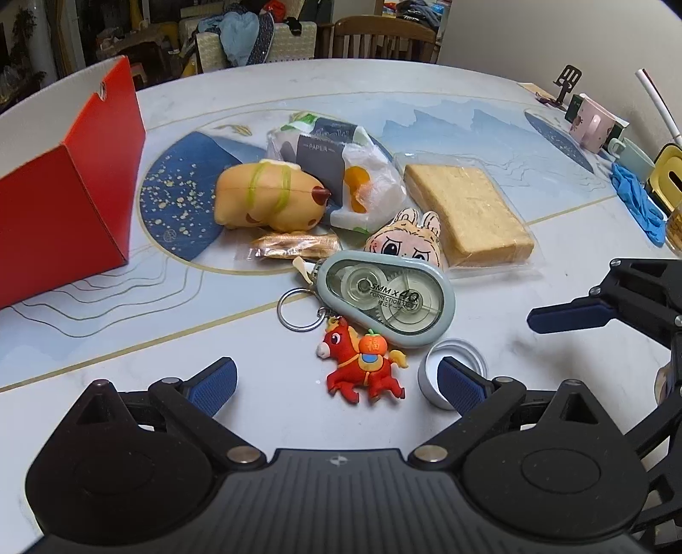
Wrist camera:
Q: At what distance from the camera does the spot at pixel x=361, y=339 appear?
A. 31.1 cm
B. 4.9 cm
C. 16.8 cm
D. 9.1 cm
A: C
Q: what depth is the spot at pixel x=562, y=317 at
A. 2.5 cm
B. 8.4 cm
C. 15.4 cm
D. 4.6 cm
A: C
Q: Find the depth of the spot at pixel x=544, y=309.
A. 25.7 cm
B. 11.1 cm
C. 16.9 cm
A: C
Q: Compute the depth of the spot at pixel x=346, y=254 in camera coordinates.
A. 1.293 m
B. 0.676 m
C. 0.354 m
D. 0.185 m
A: D
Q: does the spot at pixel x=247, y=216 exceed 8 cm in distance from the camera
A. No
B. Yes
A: B
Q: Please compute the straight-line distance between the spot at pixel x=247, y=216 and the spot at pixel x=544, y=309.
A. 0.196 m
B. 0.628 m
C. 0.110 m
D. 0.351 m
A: A
